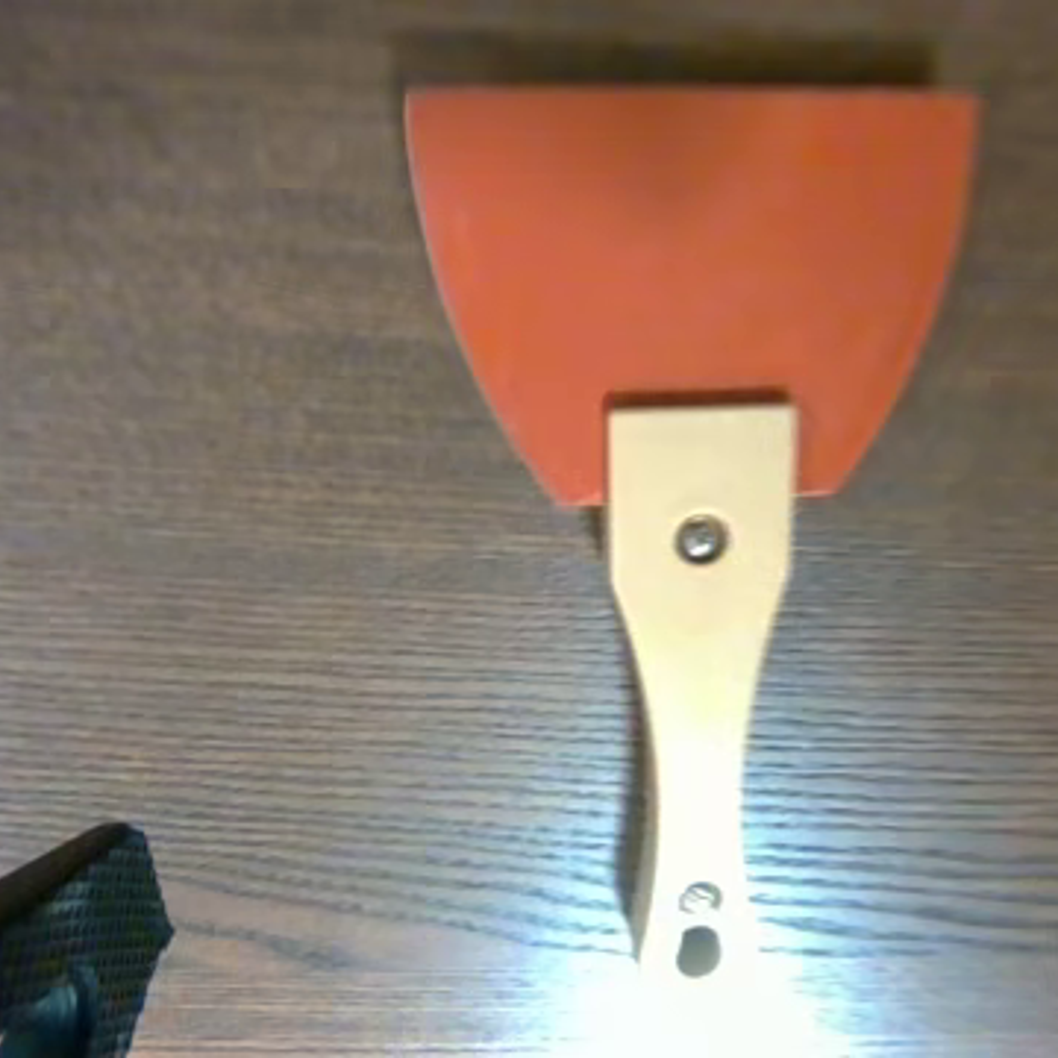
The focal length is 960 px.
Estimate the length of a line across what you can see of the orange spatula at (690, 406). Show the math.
Actual size ≈ 17.6 cm
Opposite edges: (690, 89), (690, 985)
Size in pixels = 985 − 89 = 896 px
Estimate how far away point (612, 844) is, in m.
0.206
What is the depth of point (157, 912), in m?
0.097
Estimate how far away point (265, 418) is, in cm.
17.8
